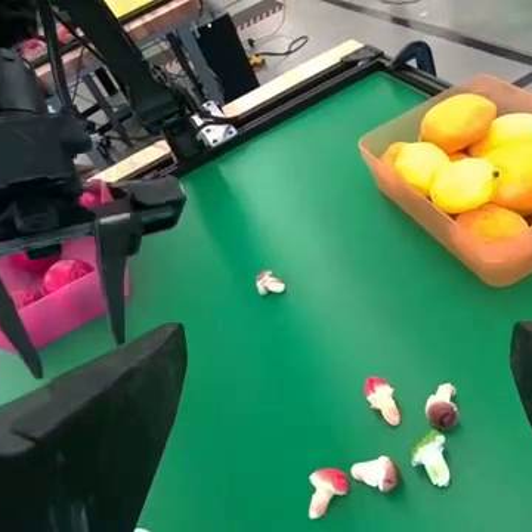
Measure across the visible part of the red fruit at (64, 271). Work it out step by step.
Actual size: about 5.6 cm
Edges: (43, 283), (83, 262)
Size in pixels = sqrt((83 - 43)^2 + (283 - 262)^2) = 45 px
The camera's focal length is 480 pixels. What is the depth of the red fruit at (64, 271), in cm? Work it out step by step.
Depth = focal length * actual size / size in pixels = 480 * 5.6 / 45 = 59.7 cm
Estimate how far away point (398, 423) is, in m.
0.389
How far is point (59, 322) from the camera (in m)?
0.612
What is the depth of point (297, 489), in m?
0.380
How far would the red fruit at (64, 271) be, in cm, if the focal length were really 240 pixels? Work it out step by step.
Depth = focal length * actual size / size in pixels = 240 * 5.6 / 45 = 29.9 cm
